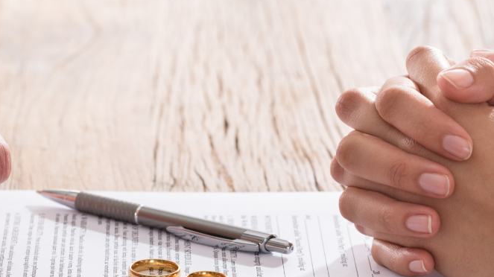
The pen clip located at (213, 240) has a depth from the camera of 0.546 meters.
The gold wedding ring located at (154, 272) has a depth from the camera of 0.524 meters.
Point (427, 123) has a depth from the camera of 0.512 meters.
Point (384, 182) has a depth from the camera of 0.524 meters.
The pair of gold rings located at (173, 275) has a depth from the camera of 0.515 meters.
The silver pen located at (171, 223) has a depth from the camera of 0.555 meters.
